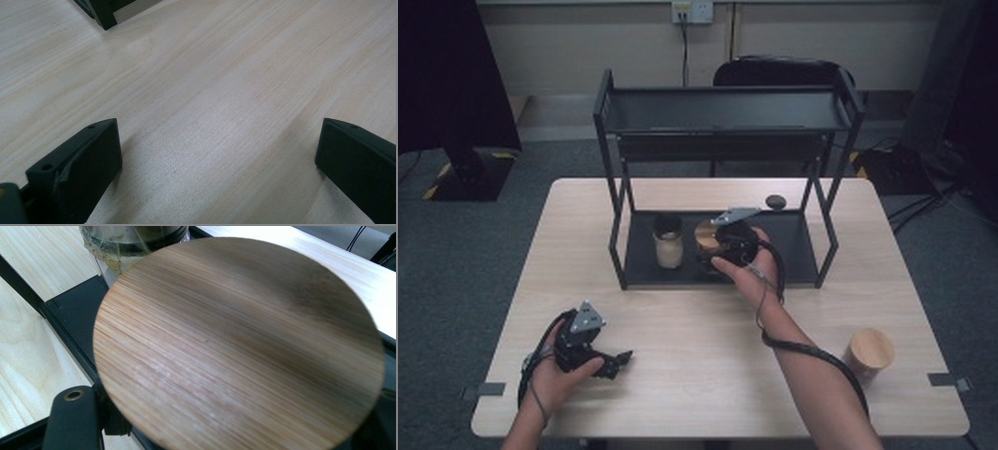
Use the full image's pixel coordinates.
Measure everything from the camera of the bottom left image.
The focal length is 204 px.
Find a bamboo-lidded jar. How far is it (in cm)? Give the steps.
Pixel: (238, 342)
Edges: (94, 343), (381, 343)
Size in pixels = 381 - 94 = 287 px
True size ≈ 9.3 cm
Distance from the camera = focal length · true size / size in pixels = 204 · 9.3 / 287 = 6.6 cm
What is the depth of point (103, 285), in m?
0.207
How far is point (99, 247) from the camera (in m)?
0.094
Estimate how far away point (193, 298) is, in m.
0.075
